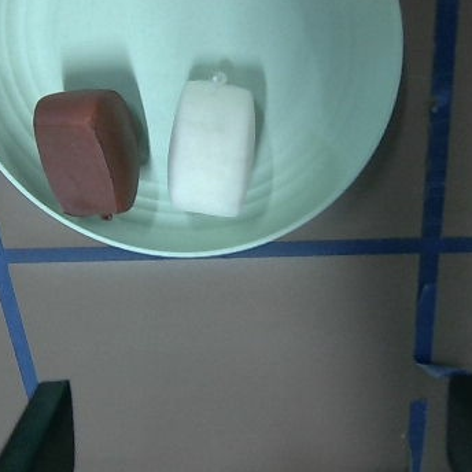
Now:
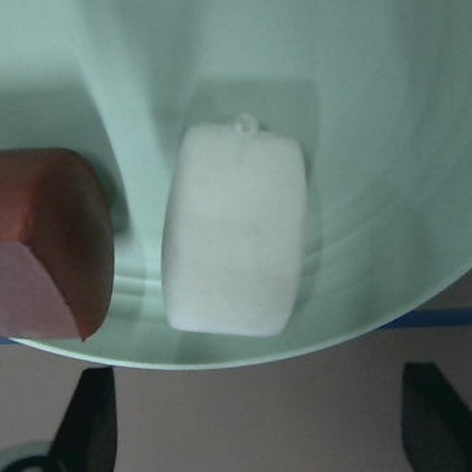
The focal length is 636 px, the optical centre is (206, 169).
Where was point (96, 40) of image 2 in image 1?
[137, 30]
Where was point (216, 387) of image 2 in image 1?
[205, 308]
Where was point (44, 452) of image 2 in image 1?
on the gripper
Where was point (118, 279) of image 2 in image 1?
[141, 197]
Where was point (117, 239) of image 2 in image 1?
[141, 167]
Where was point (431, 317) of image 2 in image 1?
[355, 246]
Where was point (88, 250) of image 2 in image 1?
[123, 152]
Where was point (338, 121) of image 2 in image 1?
[277, 85]
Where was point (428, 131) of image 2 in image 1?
[330, 90]
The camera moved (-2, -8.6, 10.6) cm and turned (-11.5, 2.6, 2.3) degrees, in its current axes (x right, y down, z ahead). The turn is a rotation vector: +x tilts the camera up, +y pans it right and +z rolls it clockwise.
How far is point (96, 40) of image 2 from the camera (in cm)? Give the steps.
Match in image 1: (137, 30)
Lens distortion: small
Corrected for the turn = (137, 30) rotated by (11.5, -2.6, -2.3) degrees = (93, -109)
Shift in y = -109 − 40 = -149 px
Pixels from centre = -109 − 169 = -278 px
Depth = (focal length × move down − pixels from centre × move ahead) ÷ shift = (636 × (-8.6) − (-278) × 10.6) ÷ (-149) = (-5469.6 − (-2946.8)) ÷ (-149) = -2522.8 ÷ (-149) = 16.9 cm
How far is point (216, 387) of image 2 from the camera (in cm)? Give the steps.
Match in image 1: (205, 308)
Lens distortion: small
Corrected for the turn = (205, 308) rotated by (11.5, -2.6, -2.3) degrees = (179, 179)
Shift in y = 179 − 387 = -208 px
Pixels from centre = 179 − 169 = 10 px
Depth = (focal length × move down − pixels from centre × move ahead) ÷ shift = (636 × (-8.6) − 10 × 10.6) ÷ (-208) = (-5469.6 − 106) ÷ (-208) = -5575.6 ÷ (-208) = 26.8 cm
